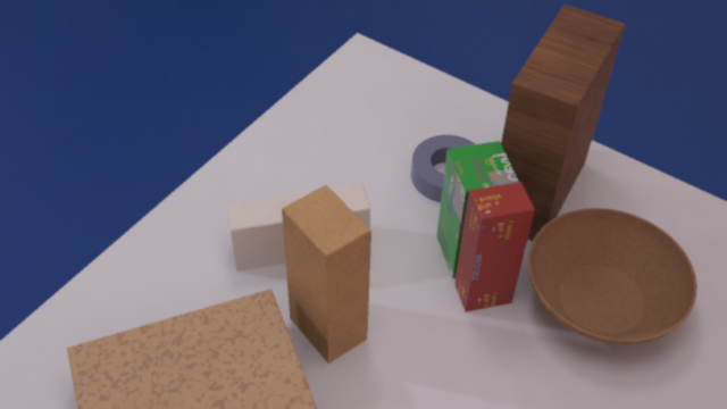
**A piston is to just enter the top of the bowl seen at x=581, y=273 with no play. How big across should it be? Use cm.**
11.9

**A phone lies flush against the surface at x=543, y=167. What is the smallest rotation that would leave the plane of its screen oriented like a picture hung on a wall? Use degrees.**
0

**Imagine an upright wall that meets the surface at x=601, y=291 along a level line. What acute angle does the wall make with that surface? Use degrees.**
90

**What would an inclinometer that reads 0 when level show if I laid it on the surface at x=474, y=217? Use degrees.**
89

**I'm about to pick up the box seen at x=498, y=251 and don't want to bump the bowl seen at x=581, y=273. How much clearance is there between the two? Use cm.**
0.7

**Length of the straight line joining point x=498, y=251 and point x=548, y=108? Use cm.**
10.6

